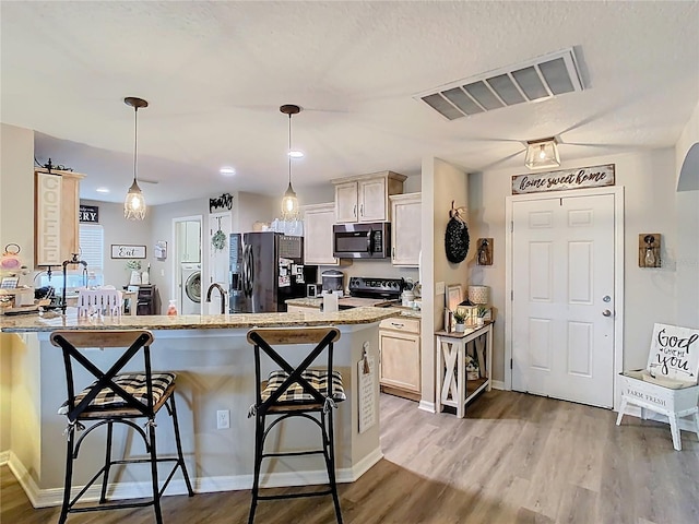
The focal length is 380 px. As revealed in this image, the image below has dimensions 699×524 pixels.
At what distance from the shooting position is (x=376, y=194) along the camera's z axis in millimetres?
4398

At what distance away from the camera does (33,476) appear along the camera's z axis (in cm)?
227

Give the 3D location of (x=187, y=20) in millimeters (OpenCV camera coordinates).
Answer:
(-648, -967, 1535)

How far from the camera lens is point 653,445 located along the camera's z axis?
9.65 feet

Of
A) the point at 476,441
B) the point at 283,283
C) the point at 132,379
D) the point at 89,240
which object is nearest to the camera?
the point at 132,379

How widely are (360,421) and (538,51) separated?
233 centimetres

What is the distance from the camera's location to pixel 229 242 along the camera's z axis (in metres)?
5.52

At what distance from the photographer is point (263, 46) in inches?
68.0

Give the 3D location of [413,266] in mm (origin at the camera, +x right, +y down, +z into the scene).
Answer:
(717, 55, 4309)

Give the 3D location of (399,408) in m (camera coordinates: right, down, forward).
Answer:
(0.48, 1.41, 3.69)

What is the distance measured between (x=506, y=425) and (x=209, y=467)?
7.96 feet

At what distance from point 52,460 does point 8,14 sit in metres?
2.26

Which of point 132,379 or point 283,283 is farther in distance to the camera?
point 283,283

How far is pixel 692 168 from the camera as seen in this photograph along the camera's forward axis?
2879 millimetres

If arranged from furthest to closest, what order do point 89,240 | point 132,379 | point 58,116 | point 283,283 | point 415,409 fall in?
1. point 89,240
2. point 283,283
3. point 415,409
4. point 58,116
5. point 132,379

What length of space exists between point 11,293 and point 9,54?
153cm

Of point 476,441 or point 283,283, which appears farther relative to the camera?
point 283,283

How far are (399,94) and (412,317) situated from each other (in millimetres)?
2238

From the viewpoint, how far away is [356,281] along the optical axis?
493 cm

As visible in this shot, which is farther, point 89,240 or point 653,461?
point 89,240

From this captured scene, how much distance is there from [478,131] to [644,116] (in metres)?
1.06

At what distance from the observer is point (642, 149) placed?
3.37m

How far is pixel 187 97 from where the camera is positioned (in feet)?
7.44
